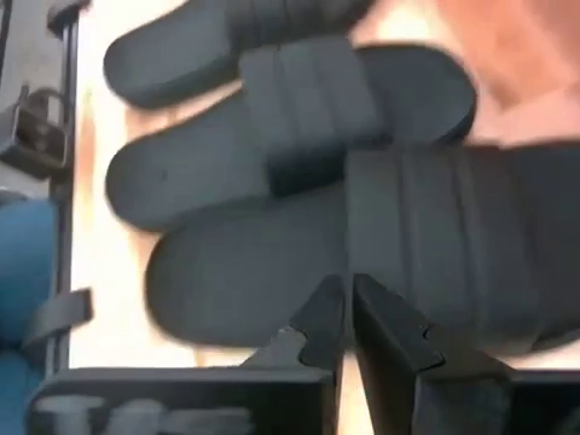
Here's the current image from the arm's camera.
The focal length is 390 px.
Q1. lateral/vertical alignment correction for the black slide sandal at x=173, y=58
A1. 4.5 inches to the left / 2.6 inches up

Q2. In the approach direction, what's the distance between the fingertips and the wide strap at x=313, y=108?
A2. about 4.6 inches

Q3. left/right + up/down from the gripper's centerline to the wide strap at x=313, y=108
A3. 0.3 inches to the left / 1.5 inches up

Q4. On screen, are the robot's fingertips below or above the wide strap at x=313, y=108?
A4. below

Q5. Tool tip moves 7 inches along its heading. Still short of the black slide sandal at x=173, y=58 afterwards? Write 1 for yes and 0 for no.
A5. 1

